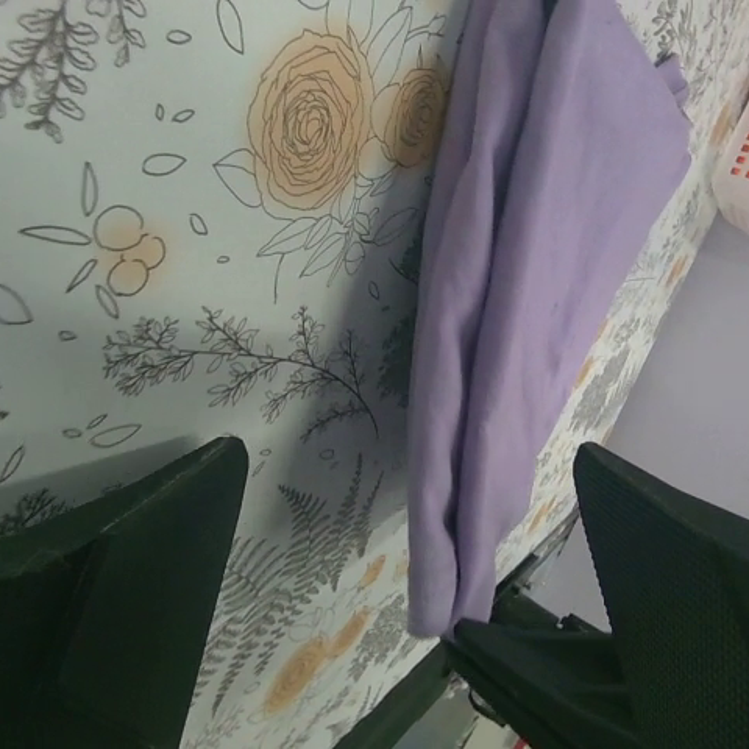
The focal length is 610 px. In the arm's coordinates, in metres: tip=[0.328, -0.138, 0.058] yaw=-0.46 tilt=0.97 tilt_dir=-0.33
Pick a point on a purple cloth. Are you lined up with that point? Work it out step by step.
Purple cloth: pixel (542, 149)
Going straight down, the gripper lands at: (274, 382)
Gap right in the picture: about 0.074 m
Gap up in the picture: about 0.048 m
Picture right, in the arm's axes = (cos(yaw), sin(yaw)) = (cos(-0.46), sin(-0.46)) = (0.896, -0.444)
Picture up, in the arm's axes = (-sin(yaw), cos(yaw)) = (0.444, 0.896)
Move = gap right * picture right + gap up * picture up = 0.074 * (0.896, -0.444) + 0.048 * (0.444, 0.896) = (0.088, 0.010) m
New position = tip + move = (0.328, -0.138) + (0.088, 0.010) = (0.416, -0.128) m
Distance to move = sqrt(0.088^2 + 0.010^2) = 0.089 m
Lined up (within 0.02 m)? 0.089 >= 0.02, so no
